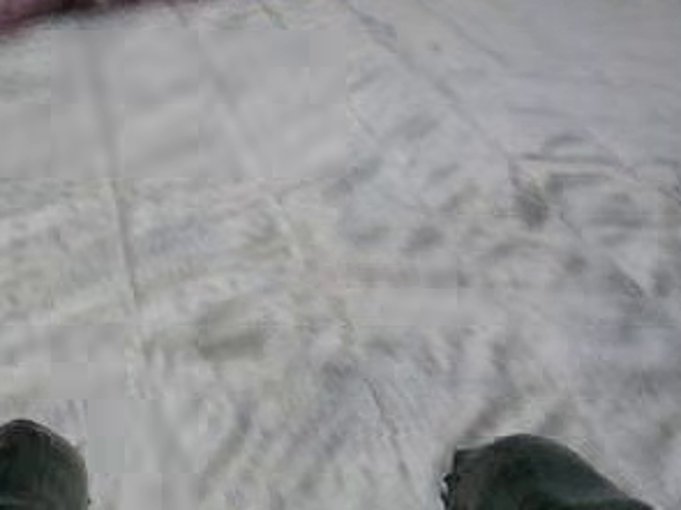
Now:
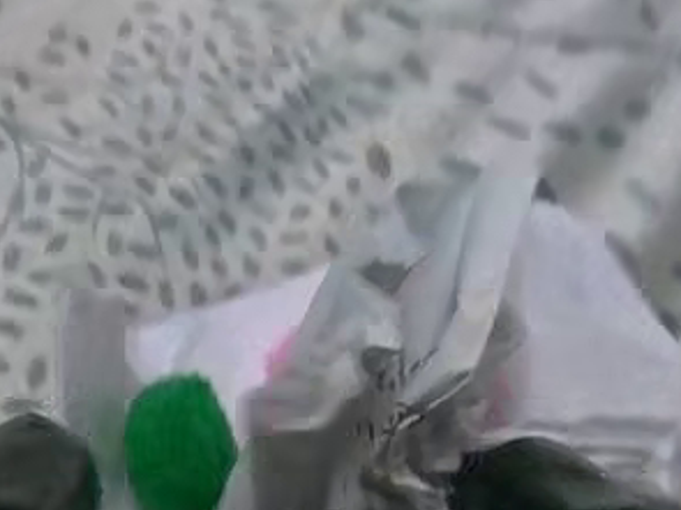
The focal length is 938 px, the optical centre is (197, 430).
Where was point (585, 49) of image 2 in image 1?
out of view
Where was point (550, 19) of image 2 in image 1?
out of view
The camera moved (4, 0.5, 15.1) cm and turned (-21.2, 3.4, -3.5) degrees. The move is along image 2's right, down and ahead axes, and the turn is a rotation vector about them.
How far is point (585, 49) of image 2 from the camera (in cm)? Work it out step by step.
Match in image 1: out of view, so can't triangulate
Depth by eye ≈ 19.8 cm
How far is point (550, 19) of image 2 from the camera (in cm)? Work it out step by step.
Match in image 1: out of view, so can't triangulate
Depth by eye ≈ 20.1 cm
